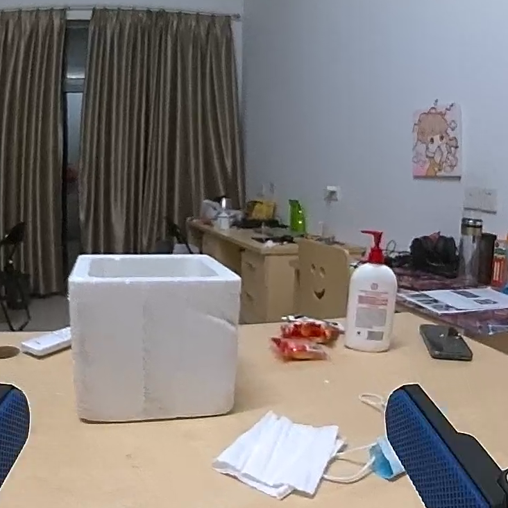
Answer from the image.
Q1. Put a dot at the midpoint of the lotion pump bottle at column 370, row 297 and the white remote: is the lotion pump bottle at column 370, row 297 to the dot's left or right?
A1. right

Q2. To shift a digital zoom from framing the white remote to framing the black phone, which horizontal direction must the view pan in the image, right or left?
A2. right

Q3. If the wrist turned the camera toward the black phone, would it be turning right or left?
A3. right

